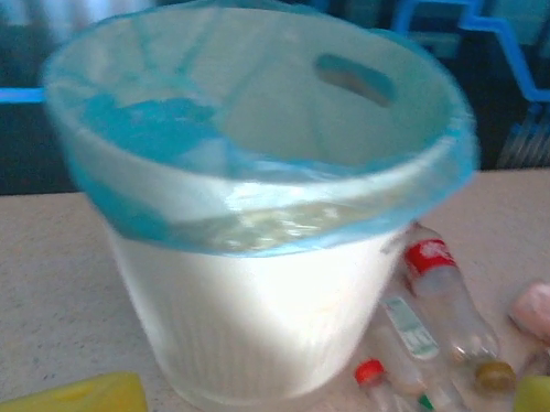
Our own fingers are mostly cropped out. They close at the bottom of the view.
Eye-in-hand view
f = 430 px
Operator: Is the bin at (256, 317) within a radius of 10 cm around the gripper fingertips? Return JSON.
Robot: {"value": false}
